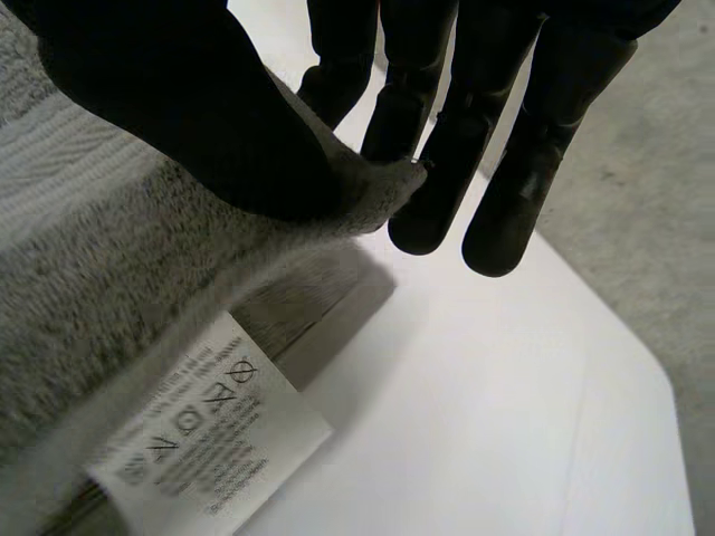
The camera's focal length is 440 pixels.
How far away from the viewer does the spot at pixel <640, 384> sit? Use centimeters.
That's 46.6 cm.
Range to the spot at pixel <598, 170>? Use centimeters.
53.2 cm or so.
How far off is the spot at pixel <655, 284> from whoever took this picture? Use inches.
The camera is 21.2 in from the spot at pixel <655, 284>.
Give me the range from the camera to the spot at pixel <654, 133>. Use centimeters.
Maybe 49.3 cm.
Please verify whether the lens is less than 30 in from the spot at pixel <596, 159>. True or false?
true
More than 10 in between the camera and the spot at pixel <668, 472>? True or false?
true
